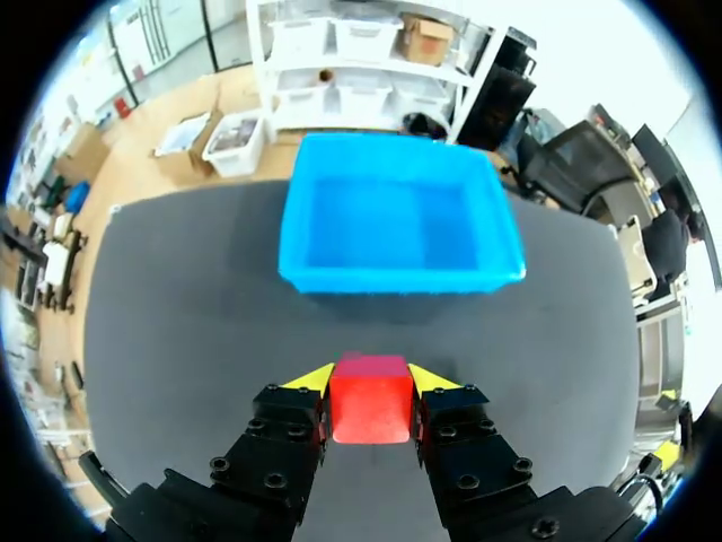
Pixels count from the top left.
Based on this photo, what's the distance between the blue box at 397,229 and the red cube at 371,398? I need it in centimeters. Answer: 21.8 cm
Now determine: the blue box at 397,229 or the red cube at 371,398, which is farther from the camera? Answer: the blue box
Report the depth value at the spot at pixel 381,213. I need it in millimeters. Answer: 281 mm
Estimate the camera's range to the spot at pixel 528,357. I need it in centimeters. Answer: 24.8 cm
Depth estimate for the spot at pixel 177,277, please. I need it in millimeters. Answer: 221 mm
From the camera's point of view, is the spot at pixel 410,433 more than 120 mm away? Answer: no
